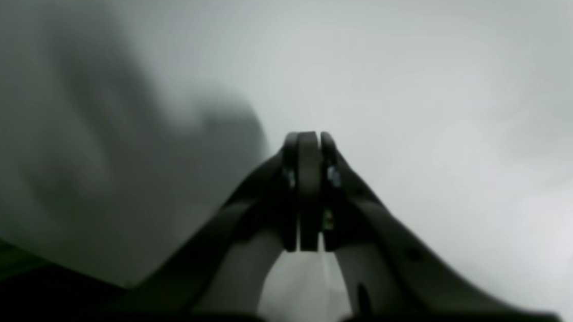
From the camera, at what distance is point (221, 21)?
0.200m

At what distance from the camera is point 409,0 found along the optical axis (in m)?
0.164

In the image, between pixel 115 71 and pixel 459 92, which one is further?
pixel 115 71

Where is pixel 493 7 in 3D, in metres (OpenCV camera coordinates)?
(0.119, -0.088, 0.148)

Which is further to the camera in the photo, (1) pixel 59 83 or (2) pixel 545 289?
(1) pixel 59 83

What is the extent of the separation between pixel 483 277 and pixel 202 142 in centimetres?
19.9

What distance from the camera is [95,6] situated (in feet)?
0.686

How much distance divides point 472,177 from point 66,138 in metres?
0.288

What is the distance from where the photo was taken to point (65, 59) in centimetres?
21.7

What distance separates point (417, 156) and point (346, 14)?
4.03 inches

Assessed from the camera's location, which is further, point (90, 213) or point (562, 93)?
point (90, 213)

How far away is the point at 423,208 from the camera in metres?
0.163

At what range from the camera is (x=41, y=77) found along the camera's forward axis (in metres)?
0.223

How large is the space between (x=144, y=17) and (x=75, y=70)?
6.6 centimetres

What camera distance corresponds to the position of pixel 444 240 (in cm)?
16.0

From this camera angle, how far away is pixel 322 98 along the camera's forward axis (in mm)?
182

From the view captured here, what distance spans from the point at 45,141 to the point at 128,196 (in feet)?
0.273

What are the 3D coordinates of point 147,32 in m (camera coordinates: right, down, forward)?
(-0.102, -0.095, 0.210)

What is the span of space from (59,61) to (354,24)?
0.220 m

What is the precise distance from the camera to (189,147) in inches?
8.16

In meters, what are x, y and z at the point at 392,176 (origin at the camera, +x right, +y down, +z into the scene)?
(0.066, 0.009, 0.168)
